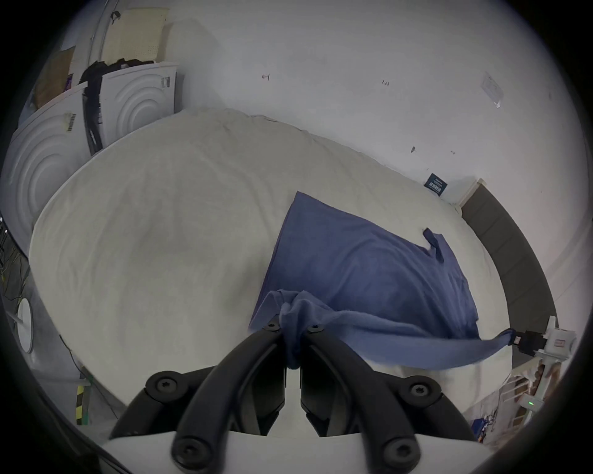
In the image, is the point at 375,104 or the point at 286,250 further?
the point at 375,104

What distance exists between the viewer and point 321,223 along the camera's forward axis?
0.366 meters

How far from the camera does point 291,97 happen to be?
2.596ft

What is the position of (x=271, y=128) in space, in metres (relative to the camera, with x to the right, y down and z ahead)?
(-0.120, -0.517, 0.723)

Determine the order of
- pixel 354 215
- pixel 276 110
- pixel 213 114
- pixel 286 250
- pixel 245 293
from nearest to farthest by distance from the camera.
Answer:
pixel 245 293 → pixel 286 250 → pixel 354 215 → pixel 213 114 → pixel 276 110

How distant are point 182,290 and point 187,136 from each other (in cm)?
56.6

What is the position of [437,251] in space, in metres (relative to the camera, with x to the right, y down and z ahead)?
(0.441, 0.041, 0.437)

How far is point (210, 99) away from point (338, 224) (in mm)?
1185

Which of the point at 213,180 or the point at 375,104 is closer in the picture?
the point at 213,180

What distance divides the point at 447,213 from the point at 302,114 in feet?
3.329

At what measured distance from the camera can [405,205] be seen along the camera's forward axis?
59.5 centimetres

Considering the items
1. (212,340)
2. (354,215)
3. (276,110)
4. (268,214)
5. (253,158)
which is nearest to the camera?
(212,340)

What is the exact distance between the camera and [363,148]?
0.928 metres

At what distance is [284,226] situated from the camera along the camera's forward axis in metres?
0.332

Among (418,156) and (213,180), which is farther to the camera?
(418,156)

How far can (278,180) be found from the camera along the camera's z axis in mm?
430

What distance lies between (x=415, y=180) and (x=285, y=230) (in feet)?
3.643

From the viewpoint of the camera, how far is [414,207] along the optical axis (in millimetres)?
621

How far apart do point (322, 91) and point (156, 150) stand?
0.862 meters

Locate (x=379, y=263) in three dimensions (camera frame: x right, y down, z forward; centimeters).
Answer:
(17.4, 5.3, 34.4)

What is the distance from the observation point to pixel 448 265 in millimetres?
418

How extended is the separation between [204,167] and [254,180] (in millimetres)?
140

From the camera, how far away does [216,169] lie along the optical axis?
1.281ft
